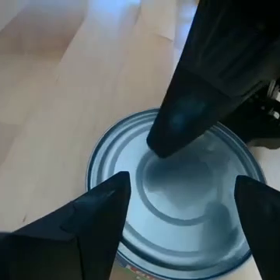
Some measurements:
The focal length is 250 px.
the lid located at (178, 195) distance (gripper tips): 8mm.
